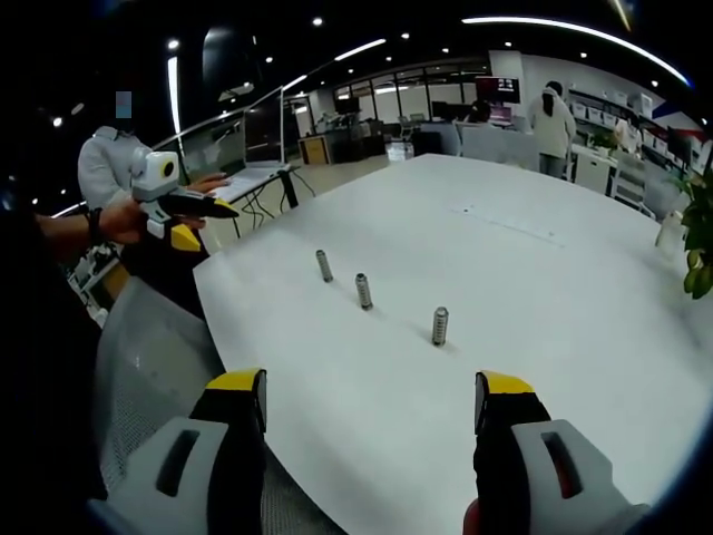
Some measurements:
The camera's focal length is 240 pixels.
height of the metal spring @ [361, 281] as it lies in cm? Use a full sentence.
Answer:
The metal spring @ [361, 281] rises 5.5 centimetres from the table.
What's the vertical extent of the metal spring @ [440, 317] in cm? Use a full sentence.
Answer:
The metal spring @ [440, 317] stands 5.6 centimetres high.
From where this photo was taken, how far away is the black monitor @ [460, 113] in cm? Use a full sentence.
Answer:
The black monitor @ [460, 113] lies at roughly 408.5 centimetres from the camera.
